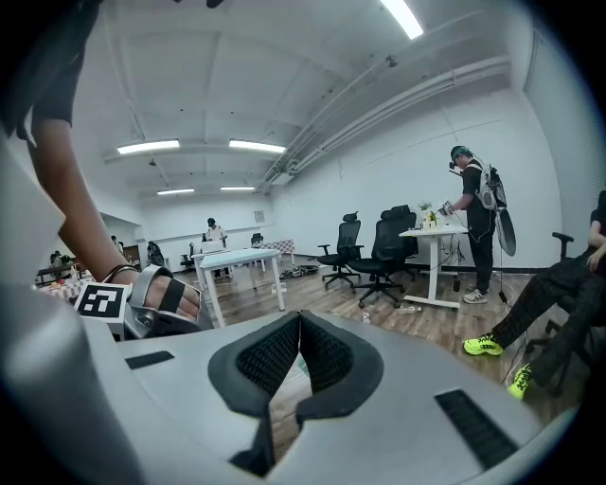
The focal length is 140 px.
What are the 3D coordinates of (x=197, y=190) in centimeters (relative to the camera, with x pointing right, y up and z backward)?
(-414.0, 204.9, -487.0)

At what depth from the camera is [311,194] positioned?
4.456 meters

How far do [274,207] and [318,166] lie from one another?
3.452 metres

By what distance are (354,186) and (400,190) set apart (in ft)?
3.582

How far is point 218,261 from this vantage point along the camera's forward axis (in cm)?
132.0

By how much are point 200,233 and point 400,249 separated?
645.4 cm

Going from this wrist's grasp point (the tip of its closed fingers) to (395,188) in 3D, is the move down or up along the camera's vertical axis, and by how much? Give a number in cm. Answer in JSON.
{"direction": "up", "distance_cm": 106.7}

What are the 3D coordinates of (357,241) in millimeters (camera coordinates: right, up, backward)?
(1386, 7, -3275)

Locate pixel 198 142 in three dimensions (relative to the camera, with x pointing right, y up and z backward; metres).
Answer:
(-2.658, 2.597, -2.817)

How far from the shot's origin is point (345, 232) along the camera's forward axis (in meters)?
2.485

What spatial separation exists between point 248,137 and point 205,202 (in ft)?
11.269

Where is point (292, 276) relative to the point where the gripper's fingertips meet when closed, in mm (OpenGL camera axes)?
(-156, -693, -2892)

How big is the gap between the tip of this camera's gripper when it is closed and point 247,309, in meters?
2.061

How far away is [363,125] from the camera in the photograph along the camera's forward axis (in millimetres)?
2088

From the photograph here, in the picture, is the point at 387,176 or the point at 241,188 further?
the point at 241,188

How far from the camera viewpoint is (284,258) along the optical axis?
5.490 m

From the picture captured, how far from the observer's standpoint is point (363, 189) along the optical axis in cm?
293.2

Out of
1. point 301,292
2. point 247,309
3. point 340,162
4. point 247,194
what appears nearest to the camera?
point 247,309

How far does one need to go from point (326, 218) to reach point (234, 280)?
117.95 inches

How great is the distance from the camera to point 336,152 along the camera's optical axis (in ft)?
10.988

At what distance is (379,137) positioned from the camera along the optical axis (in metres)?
2.328

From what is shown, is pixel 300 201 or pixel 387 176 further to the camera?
pixel 300 201

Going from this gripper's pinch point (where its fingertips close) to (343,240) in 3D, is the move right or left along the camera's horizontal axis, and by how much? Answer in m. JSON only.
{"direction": "right", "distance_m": 0.788}

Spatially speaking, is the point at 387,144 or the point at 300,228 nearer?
the point at 387,144

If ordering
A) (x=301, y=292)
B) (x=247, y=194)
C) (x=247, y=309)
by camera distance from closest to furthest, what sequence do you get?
1. (x=247, y=309)
2. (x=301, y=292)
3. (x=247, y=194)

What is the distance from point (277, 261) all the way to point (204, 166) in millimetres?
4144

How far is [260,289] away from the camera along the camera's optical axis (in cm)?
254.1
